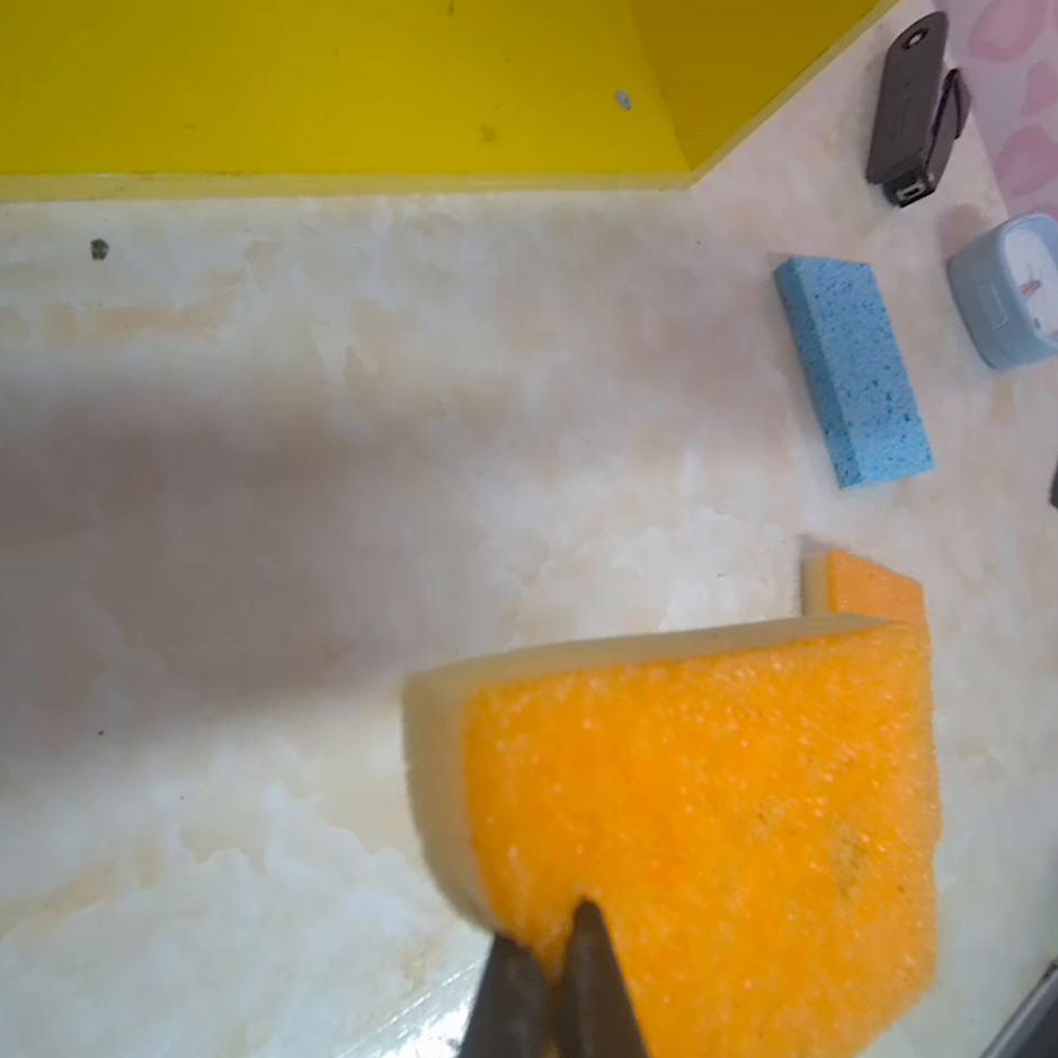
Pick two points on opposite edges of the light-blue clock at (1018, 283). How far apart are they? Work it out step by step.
True span ≈ 8.7 cm
Endpoints: (994, 228), (1050, 356)
Span in pixels = √((1050 - 994)² + (356 - 228)²) = 140 px
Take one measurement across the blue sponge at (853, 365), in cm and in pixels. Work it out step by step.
True span ≈ 12.0 cm
Endpoints: (820, 258), (889, 479)
Span in pixels = √((889 - 820)² + (479 - 258)²) = 232 px
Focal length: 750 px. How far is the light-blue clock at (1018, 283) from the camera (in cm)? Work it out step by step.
Distance from the camera = focal length × true span / span in pixels = 750 × 8.7 / 140 = 46.6 cm
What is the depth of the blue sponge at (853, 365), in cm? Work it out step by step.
Distance from the camera = focal length × true span / span in pixels = 750 × 12.0 / 232 = 38.8 cm
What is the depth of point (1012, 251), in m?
0.51
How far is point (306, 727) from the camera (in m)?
0.22
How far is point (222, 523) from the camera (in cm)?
22.3
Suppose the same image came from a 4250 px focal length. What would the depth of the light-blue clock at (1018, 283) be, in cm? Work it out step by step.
Distance from the camera = focal length × true span / span in pixels = 4250 × 8.7 / 140 = 264.1 cm
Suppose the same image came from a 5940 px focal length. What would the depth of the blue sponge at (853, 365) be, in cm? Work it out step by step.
Distance from the camera = focal length × true span / span in pixels = 5940 × 12.0 / 232 = 307.2 cm
